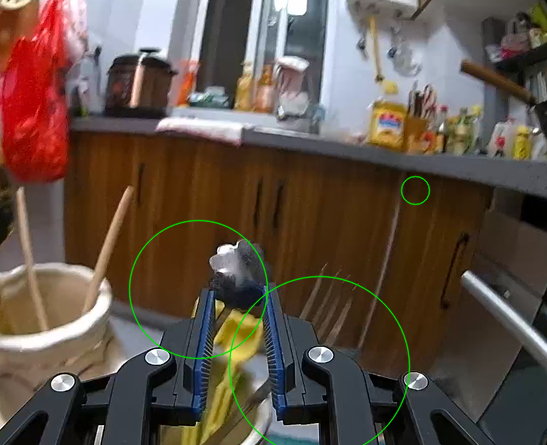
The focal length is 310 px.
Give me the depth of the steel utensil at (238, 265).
~12.7 cm
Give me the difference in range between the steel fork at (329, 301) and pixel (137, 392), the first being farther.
~96.4 cm
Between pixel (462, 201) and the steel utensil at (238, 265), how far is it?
~55.8 cm
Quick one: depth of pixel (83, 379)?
~11.3 cm
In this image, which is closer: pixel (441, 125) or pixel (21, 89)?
pixel (21, 89)
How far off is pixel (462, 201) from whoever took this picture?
~52.8 cm
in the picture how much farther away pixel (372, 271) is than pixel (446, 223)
~39.9 cm
